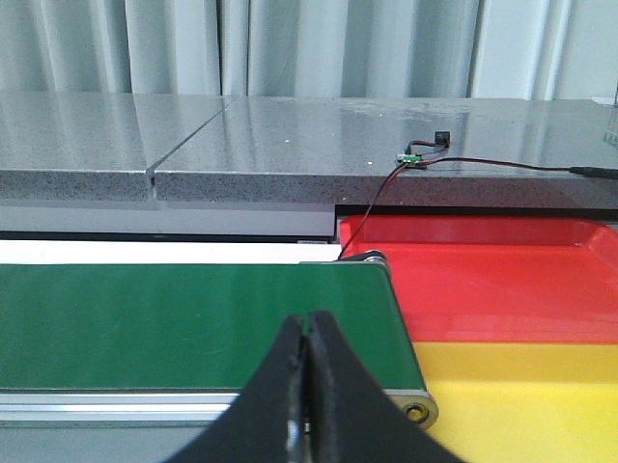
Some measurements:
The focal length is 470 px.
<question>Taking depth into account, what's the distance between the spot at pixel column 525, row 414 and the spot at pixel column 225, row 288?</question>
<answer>about 23.8 centimeters</answer>
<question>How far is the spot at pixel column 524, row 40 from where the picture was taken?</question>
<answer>about 113.7 centimeters</answer>
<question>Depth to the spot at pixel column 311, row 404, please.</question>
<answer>about 9.5 centimeters</answer>
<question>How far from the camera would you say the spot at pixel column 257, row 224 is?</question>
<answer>about 60.4 centimeters</answer>
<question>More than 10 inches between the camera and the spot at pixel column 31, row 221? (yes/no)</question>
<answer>yes</answer>
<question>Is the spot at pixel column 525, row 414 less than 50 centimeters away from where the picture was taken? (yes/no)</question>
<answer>yes</answer>
